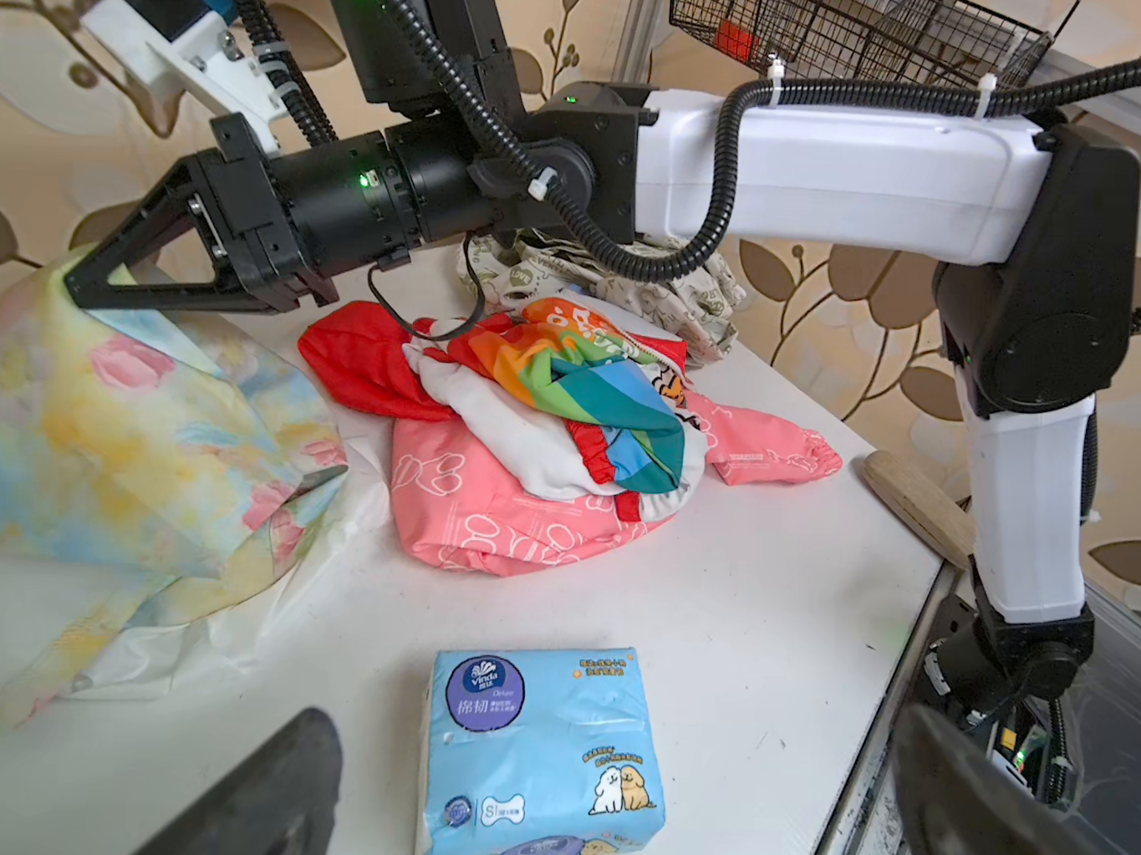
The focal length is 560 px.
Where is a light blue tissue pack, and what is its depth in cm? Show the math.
Location: (540, 763)
Opposite edges: (423, 764), (657, 761)
Apparent span = sqrt((657 - 423)^2 + (764 - 761)^2) = 234 px
Actual span ≈ 13.2 cm
Depth = focal length * actual span / apparent span = 560 * 13.2 / 234 = 31.6 cm
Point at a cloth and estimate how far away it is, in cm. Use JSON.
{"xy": [53, 458], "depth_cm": 24.7}
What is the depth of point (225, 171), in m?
0.236
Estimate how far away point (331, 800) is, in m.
0.092
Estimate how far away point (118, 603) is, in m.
0.288
